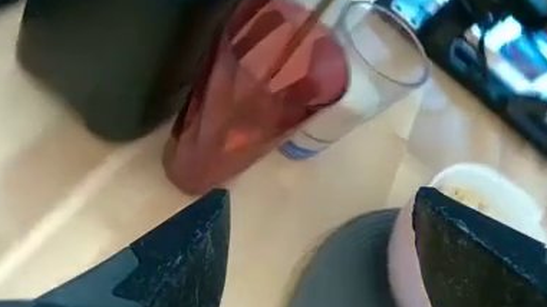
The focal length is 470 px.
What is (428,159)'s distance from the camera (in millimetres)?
576

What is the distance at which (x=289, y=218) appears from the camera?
0.427m

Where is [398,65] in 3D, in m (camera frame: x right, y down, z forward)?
(0.101, -0.072, 0.374)

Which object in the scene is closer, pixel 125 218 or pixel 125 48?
pixel 125 48

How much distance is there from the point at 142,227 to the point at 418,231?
0.285 m

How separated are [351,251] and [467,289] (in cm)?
36.4

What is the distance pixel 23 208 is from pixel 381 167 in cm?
35.9

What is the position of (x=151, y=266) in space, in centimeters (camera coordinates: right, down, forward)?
(-1.8, 1.6, 6.9)

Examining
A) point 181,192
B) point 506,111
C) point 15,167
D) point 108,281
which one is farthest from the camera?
point 506,111

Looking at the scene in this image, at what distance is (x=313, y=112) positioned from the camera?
0.295 m

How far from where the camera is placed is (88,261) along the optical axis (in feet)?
1.061

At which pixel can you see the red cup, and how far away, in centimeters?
[257,92], 27.5 centimeters

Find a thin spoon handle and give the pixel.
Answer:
(320, 10)

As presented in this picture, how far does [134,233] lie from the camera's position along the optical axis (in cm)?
34.9

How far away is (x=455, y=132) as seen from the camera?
64.0cm

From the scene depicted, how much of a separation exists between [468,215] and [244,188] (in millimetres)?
335

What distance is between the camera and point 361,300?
16.39 inches

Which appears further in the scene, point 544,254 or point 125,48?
point 125,48

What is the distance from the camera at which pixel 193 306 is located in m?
0.078
